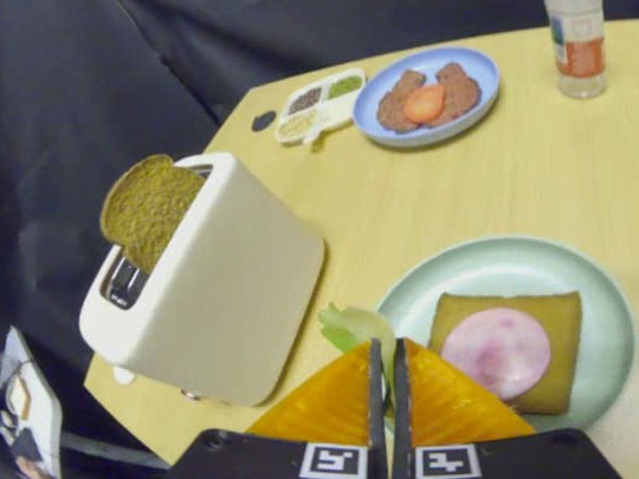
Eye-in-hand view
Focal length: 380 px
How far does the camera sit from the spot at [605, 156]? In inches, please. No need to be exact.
11
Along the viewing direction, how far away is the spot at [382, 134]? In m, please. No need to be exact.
0.46
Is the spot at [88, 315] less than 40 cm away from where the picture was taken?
Yes.
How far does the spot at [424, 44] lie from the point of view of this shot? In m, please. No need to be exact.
0.66
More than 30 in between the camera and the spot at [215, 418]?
No.
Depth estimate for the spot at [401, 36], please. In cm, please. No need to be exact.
66
